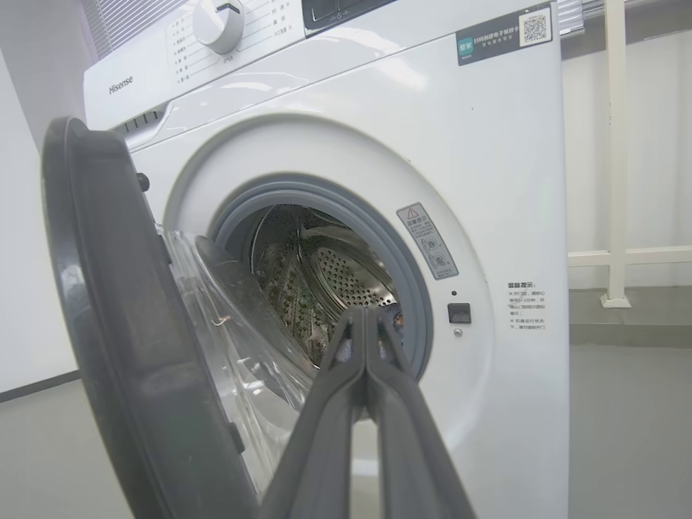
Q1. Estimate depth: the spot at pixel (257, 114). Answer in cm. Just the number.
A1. 36.1

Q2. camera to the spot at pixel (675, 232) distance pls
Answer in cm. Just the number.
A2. 84.4

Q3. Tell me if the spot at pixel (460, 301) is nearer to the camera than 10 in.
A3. Nope.

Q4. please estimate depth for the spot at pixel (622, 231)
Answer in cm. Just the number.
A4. 86.4

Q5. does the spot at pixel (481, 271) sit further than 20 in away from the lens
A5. Nope.

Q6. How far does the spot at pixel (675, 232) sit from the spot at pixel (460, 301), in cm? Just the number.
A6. 88.2

